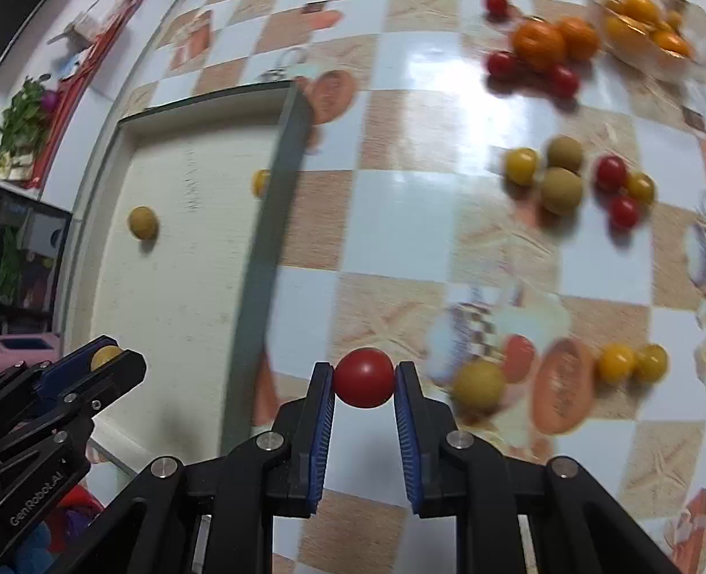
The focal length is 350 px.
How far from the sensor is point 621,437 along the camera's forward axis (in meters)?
0.140

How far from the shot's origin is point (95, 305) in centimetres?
27.1

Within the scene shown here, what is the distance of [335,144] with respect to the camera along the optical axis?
221 millimetres

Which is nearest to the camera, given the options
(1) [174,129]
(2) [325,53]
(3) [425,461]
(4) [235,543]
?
(4) [235,543]

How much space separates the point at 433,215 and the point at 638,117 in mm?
171

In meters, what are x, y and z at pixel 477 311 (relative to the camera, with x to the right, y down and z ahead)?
(0.066, 0.013, 0.179)

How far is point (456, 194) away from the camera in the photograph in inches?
7.55

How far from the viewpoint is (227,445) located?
183 millimetres

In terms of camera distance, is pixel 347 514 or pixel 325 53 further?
pixel 325 53

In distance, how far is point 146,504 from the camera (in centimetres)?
5.0

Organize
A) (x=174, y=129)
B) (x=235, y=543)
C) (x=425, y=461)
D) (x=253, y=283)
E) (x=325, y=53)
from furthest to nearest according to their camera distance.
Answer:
(x=174, y=129) → (x=325, y=53) → (x=253, y=283) → (x=425, y=461) → (x=235, y=543)

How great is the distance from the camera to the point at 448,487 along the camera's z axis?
0.062 metres

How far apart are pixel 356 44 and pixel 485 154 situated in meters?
0.144

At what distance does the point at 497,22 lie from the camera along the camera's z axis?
0.201 m

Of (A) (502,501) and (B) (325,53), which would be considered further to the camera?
(B) (325,53)

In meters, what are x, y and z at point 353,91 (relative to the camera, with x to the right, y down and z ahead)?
(0.000, -0.140, 0.224)

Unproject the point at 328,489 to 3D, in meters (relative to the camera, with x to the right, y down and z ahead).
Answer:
(-0.015, 0.122, 0.186)

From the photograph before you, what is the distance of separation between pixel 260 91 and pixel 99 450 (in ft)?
0.998

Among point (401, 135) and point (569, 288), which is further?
point (401, 135)

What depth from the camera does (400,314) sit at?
7.52 inches

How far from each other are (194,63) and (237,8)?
3.54 inches

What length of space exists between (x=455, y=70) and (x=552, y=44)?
0.239ft

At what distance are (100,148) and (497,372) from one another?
1752 millimetres
